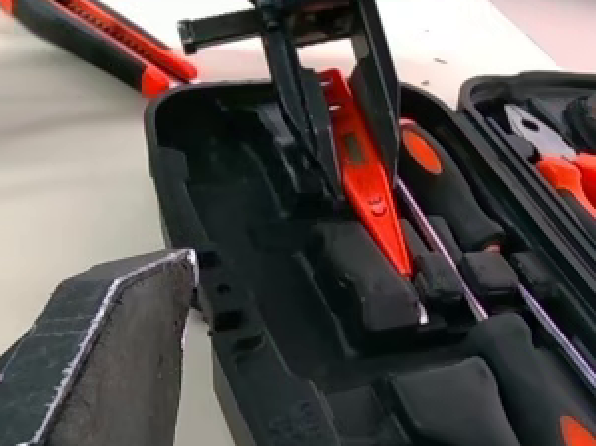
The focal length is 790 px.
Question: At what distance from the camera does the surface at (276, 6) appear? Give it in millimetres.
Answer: 298mm.

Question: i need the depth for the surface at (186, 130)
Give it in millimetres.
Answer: 332mm.

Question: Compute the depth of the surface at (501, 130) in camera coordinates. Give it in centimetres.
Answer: 35cm.

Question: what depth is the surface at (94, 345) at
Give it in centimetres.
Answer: 7cm.

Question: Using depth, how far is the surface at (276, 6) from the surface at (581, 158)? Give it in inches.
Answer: 6in.

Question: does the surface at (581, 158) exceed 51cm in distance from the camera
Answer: No.

